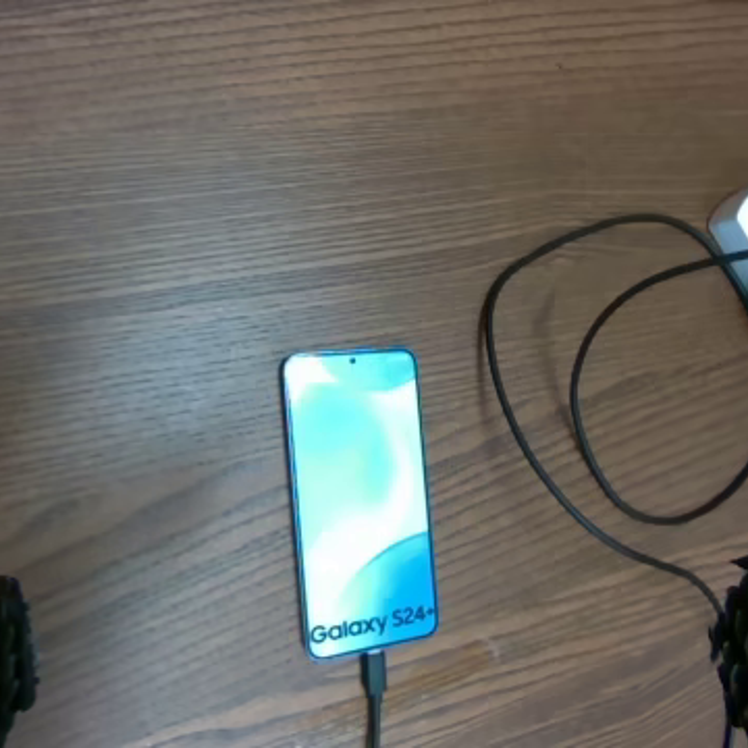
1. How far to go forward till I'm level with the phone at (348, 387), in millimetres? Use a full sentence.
The forward distance from the fingertips along the gripper's pointing direction to the phone at (348, 387) is 249 mm.
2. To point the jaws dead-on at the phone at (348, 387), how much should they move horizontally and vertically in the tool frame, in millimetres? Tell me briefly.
Move 5 mm to the left and 91 mm down.
